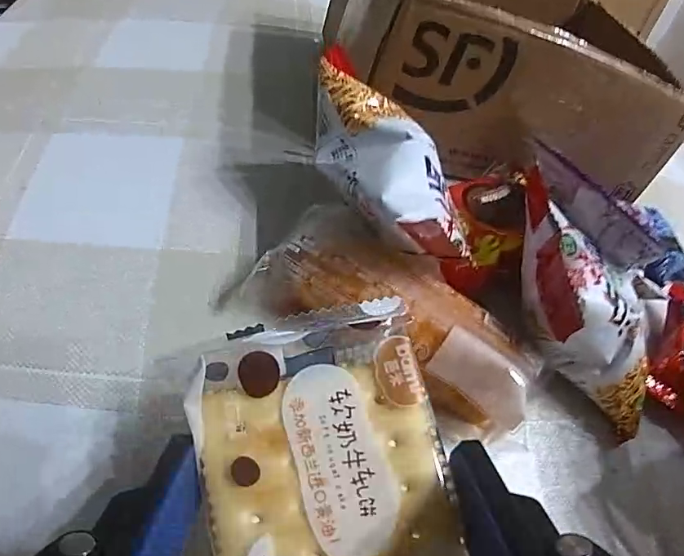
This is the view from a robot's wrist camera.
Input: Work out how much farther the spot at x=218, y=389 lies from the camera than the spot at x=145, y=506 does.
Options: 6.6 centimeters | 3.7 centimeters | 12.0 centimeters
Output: 3.7 centimeters
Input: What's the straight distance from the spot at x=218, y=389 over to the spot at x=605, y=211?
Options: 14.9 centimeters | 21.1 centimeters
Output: 21.1 centimeters
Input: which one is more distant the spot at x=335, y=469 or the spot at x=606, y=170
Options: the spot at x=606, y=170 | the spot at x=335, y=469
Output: the spot at x=606, y=170
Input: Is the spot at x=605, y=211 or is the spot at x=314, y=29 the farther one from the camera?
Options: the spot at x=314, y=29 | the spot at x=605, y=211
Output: the spot at x=314, y=29
